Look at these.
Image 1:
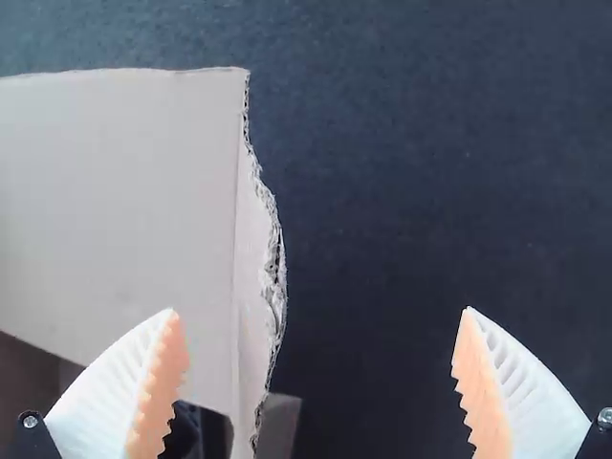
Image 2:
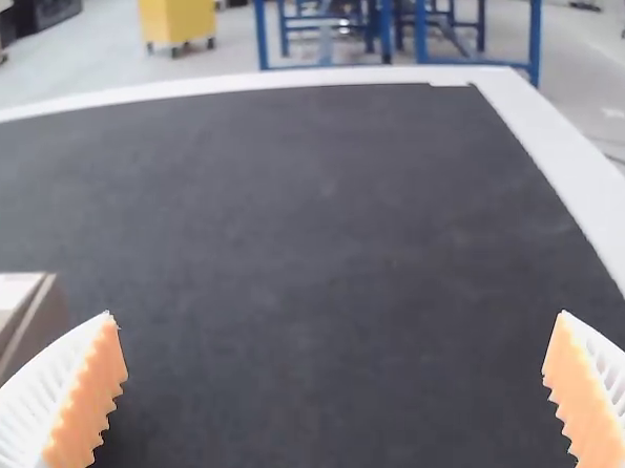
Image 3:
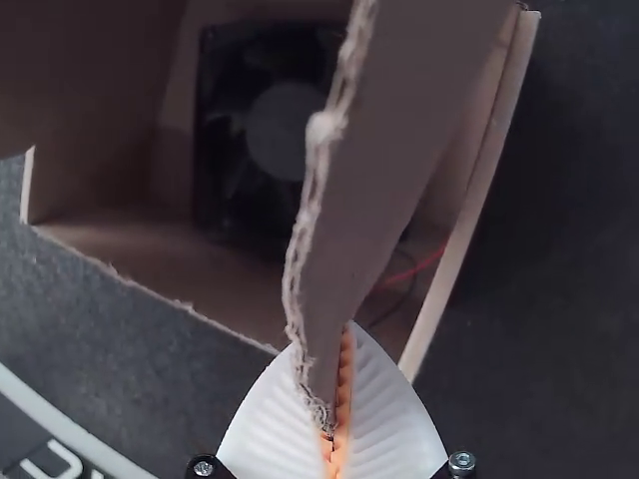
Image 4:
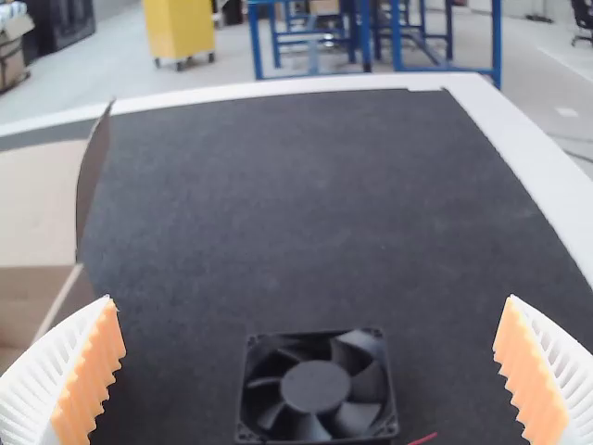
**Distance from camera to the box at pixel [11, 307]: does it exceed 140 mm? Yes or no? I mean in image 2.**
yes

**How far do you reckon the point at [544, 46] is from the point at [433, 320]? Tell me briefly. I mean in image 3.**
Best guess: 134 mm.

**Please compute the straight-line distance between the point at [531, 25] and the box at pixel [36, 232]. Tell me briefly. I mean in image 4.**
7093 mm

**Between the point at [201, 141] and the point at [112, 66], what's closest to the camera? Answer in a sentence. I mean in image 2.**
The point at [201, 141] is nearer.

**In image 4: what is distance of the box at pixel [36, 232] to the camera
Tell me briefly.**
About 344 mm.

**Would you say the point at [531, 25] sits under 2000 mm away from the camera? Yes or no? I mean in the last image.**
no

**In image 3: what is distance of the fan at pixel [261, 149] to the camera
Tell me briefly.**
Looks like 223 mm.

